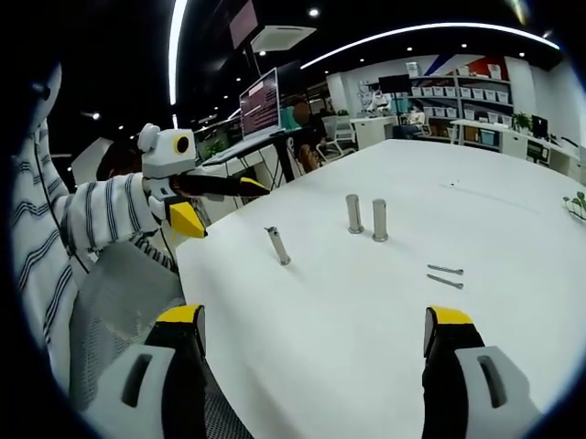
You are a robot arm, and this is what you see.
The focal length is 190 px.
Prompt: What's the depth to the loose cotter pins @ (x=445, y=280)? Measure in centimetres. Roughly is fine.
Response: 19 centimetres

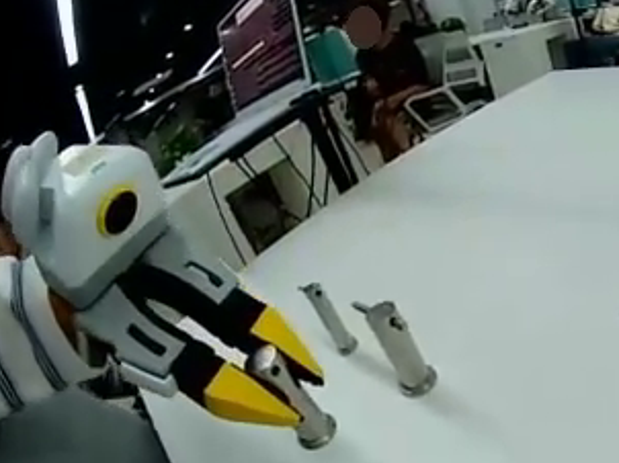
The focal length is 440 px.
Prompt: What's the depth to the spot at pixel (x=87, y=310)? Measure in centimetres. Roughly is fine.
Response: 21 centimetres

